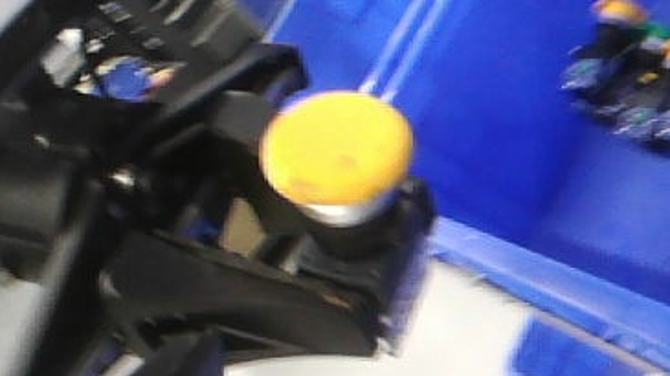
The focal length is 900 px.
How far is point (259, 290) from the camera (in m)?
0.248
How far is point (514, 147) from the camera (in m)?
0.695
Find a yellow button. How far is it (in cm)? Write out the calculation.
Pixel: (336, 147)
Edges: (259, 148), (412, 148)
Size in pixels = 412 - 259 = 153 px
Real size ≈ 3.8 cm
Depth = focal length × real size / size in pixels = 900 × 3.8 / 153 = 22.4 cm
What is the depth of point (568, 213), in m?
0.686
